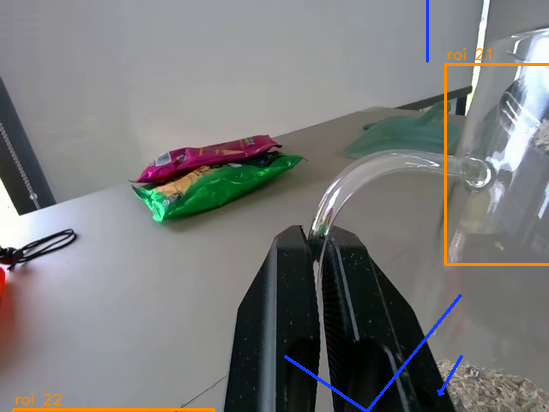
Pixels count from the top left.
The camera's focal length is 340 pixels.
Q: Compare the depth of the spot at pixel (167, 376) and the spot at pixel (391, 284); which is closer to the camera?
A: the spot at pixel (391, 284)
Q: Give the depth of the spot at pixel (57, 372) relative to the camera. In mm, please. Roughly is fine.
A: 206 millimetres
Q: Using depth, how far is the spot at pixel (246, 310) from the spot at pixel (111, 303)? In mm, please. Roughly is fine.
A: 235 millimetres
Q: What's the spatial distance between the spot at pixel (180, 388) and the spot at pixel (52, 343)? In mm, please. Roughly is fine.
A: 106 millimetres
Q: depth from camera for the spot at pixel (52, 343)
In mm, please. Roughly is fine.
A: 227 millimetres
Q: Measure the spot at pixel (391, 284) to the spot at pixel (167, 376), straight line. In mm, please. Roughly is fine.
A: 174 millimetres
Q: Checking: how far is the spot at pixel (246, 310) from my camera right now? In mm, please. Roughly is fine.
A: 66 millimetres
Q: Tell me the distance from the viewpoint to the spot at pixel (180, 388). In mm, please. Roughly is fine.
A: 188 millimetres
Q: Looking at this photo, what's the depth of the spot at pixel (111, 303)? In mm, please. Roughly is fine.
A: 260 millimetres
